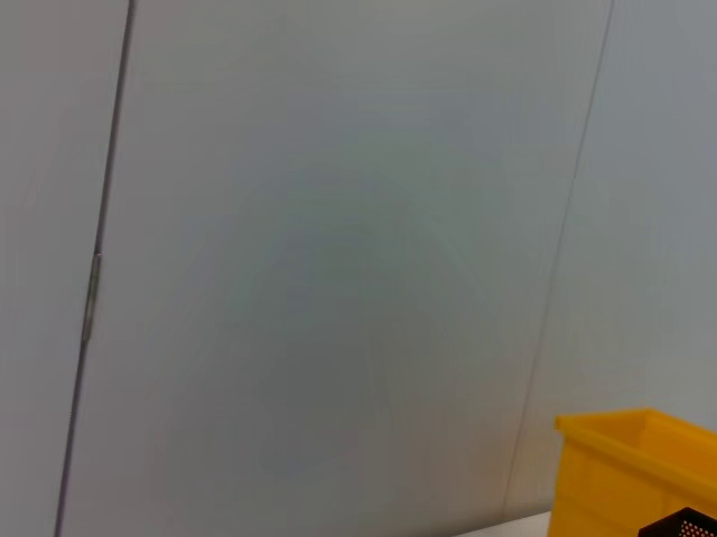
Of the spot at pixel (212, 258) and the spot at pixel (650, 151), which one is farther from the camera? The spot at pixel (650, 151).
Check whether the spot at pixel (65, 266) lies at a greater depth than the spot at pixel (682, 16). No.
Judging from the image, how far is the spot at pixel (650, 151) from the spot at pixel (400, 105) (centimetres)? 30.8cm.
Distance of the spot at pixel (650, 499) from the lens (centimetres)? 47.5cm.
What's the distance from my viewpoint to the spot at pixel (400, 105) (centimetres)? 46.2cm.
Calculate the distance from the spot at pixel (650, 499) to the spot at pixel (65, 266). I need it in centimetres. 40.6cm.
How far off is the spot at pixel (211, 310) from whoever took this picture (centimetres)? 41.0cm.
